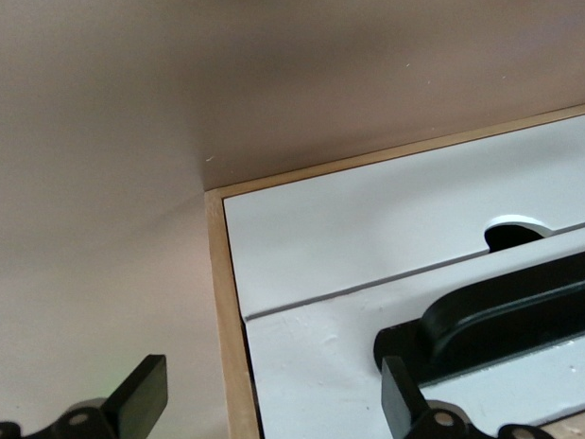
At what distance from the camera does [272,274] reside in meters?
0.207

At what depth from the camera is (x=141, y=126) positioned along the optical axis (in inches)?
8.89

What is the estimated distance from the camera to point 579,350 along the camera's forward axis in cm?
15.8

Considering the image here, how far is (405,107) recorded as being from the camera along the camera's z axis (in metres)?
0.264

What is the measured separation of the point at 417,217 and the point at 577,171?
118 mm

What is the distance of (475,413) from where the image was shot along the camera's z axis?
146mm

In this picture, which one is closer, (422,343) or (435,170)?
(422,343)

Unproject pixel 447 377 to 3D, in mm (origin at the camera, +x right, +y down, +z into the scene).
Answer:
(67, 68, 155)

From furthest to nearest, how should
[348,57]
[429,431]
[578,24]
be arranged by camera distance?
[578,24] > [348,57] > [429,431]

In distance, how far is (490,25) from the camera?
23.8 centimetres

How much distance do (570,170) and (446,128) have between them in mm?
88

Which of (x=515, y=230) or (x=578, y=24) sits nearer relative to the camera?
(x=515, y=230)

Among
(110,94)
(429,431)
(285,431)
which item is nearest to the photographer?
(429,431)

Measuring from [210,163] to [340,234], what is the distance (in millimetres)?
104

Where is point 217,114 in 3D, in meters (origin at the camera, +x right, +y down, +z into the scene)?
(-0.047, -0.067, 0.233)

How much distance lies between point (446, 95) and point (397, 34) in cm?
6.5

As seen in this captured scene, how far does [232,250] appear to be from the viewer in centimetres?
22.7

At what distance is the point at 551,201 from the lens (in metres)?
0.223

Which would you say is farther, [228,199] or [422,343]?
[228,199]

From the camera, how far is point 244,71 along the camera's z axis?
0.721 feet

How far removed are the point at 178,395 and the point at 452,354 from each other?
1.341 ft

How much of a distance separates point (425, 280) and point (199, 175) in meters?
0.164

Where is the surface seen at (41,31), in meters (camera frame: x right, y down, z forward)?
(-0.124, -0.092, 0.183)
